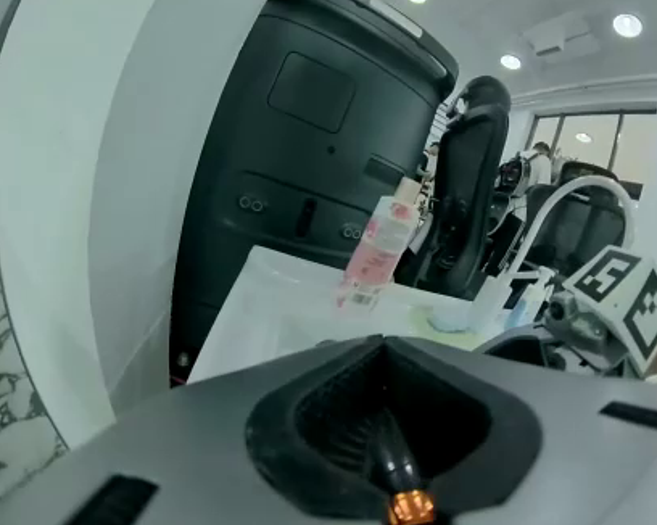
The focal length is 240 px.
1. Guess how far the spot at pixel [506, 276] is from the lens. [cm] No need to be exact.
about 40 centimeters
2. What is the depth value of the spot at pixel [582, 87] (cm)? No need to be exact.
about 252 centimeters
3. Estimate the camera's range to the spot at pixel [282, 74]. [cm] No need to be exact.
about 39 centimeters
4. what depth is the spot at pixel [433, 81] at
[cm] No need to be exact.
about 45 centimeters
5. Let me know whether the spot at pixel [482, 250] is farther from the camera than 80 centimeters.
no
